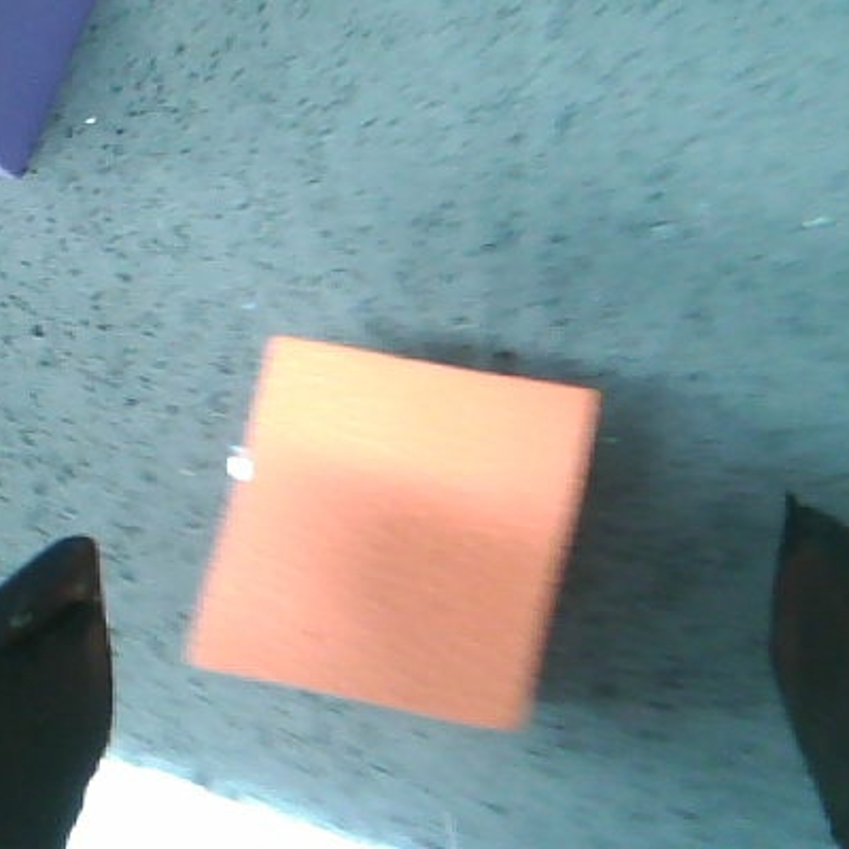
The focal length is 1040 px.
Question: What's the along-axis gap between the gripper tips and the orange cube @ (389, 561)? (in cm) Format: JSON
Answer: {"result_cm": 5.4}

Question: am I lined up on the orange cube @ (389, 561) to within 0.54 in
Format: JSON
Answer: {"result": false}

